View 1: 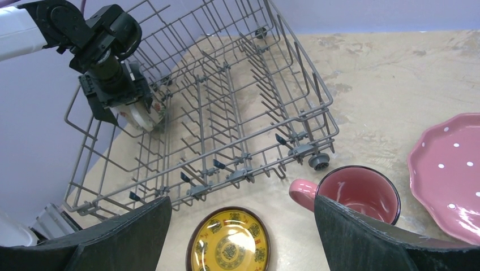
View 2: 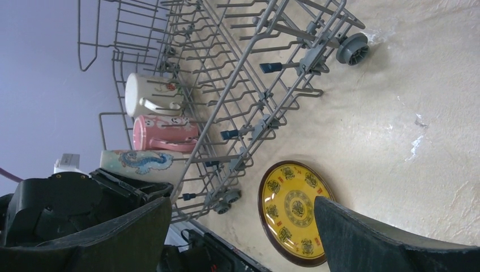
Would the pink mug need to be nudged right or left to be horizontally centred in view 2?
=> right
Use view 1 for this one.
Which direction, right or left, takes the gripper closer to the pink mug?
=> right
